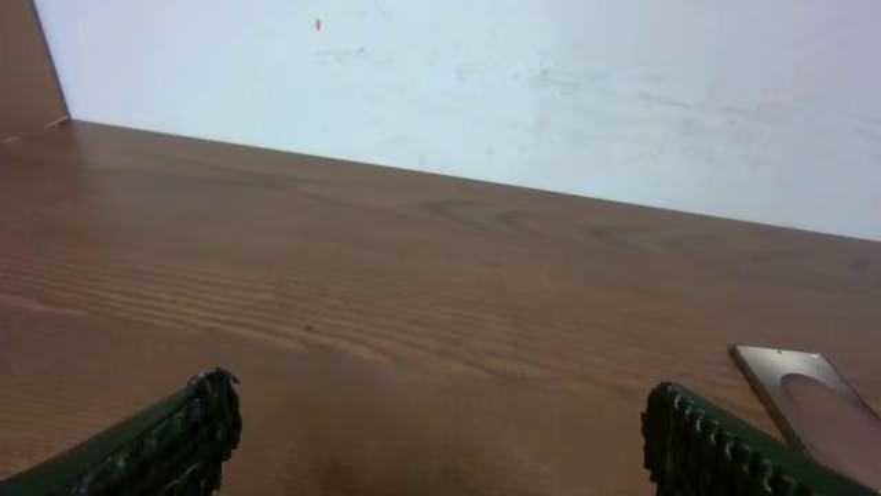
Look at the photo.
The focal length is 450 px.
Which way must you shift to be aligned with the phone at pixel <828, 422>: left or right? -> Looks like right.
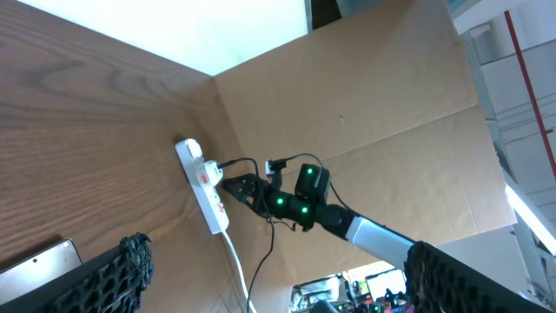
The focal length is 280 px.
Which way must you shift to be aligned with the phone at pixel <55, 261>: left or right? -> Looks like left.
